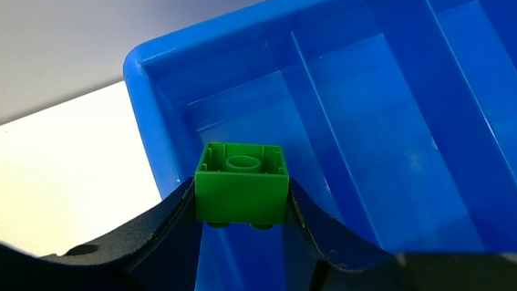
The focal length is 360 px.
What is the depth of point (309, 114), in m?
0.23
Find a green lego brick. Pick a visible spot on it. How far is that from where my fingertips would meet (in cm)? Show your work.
Where the fingertips would meet: pixel (242, 183), depth: about 14.9 cm
Green lego brick: pixel (241, 179), depth: about 12.1 cm
Forward = object depth - fingertip depth = 12.1 - 14.9 = -2.8 cm
Right of the fingertips: about 0.1 cm
Down from the fingertips: about -0.5 cm
Straight-line distance = sqrt(forward^2 + right^2 + down^2) = sqrt((-2.8)^2 + 0.1^2 + (-0.5)^2) = 2.8 cm
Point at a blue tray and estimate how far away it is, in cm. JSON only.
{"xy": [397, 75], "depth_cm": 25.9}
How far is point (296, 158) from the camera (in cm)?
24.6
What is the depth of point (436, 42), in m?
0.21
